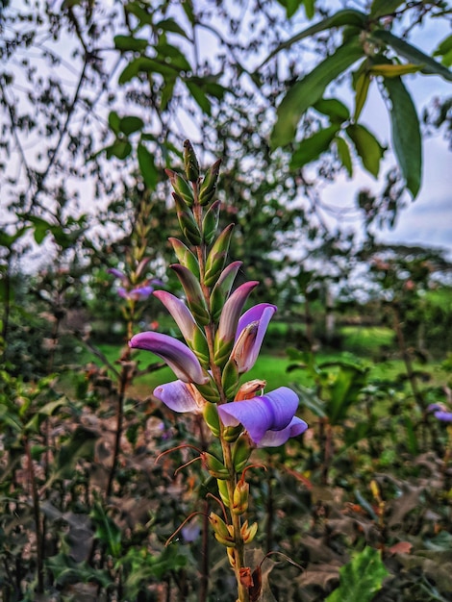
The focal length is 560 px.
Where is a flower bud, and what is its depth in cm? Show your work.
Position in the image: (217, 256)
Endpoints: (207, 286), (230, 224)
Size in the image = sqrt((230 - 207)**2 + (286 - 224)**2) = 66 px
Physical size ~ 2.6 cm
Depth = focal length * physical size / size in the image = 560 * 2.6 / 66 = 22.1 cm
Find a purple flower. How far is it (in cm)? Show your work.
Position in the image: (265, 416)
Endpoints: (218, 413), (305, 422)
Size in the image = sqrt((305 - 218)**2 + (422 - 413)**2) = 87 px
Physical size ~ 3.0 cm
Depth = focal length * physical size / size in the image = 560 * 3.0 / 87 = 19.3 cm
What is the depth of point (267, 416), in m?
0.190
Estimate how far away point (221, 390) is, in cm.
21.0
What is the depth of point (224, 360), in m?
0.213
